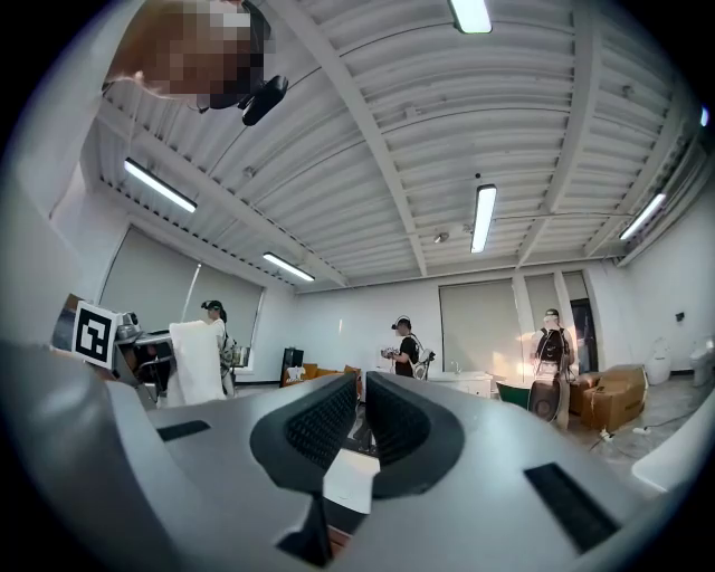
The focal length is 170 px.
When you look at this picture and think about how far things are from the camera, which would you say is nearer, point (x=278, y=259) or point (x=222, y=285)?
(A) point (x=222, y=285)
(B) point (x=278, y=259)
B
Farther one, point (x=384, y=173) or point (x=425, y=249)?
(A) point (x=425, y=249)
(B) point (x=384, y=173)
A
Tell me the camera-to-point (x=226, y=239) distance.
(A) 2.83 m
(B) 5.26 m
A
